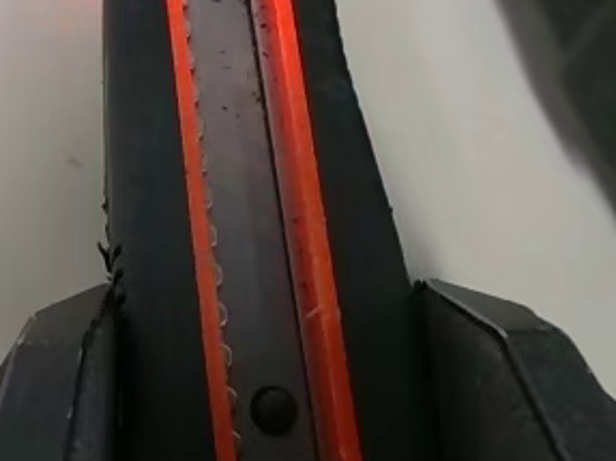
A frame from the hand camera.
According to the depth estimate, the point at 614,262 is 11.5 cm from the camera.
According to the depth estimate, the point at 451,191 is 11.2 cm from the camera.
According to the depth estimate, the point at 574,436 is 6.9 cm from the camera.
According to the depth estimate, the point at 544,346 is 8.0 cm from the camera.
